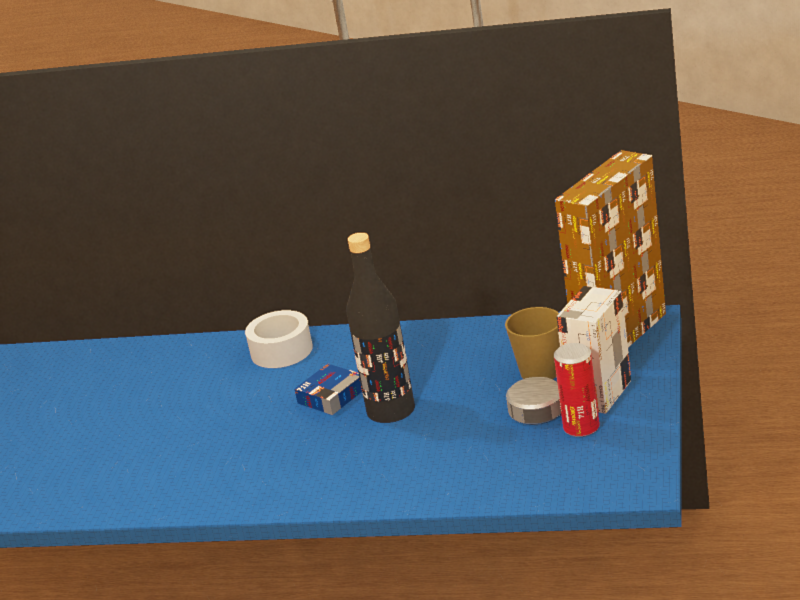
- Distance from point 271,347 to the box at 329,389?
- 0.17 meters.
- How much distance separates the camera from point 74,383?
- 2.70 meters.
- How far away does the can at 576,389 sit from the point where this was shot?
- 2.29 meters.
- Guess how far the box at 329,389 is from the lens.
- 2.51 meters.
